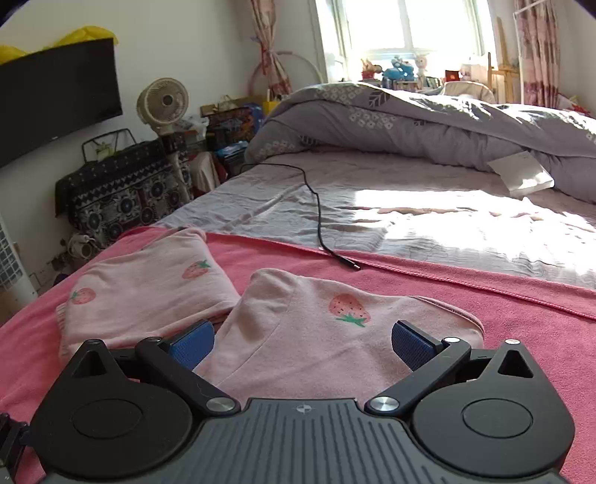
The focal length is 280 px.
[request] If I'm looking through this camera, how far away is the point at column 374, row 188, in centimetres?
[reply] 55.4cm.
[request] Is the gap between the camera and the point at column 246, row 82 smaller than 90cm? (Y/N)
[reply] N.
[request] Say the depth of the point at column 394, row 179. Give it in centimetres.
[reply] 60.2cm.
